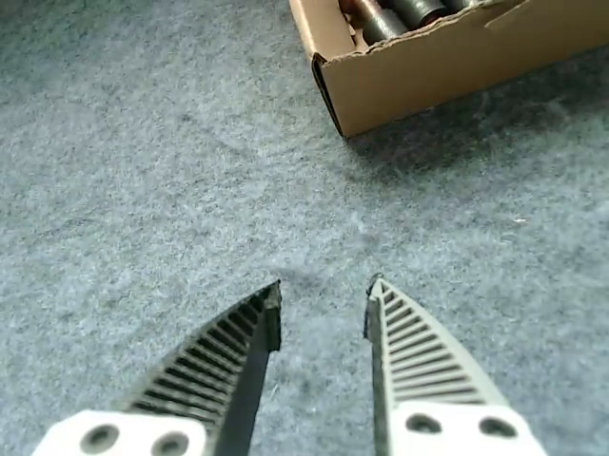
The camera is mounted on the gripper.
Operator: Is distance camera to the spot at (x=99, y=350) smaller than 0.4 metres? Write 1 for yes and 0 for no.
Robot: 1
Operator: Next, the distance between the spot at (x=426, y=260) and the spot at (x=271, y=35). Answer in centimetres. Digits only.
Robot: 14.8
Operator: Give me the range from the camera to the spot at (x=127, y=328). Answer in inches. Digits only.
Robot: 7.5
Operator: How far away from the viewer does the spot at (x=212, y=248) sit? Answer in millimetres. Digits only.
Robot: 192
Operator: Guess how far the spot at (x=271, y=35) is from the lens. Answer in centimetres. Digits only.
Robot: 23.0
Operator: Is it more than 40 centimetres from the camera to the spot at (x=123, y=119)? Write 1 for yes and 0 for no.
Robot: 0
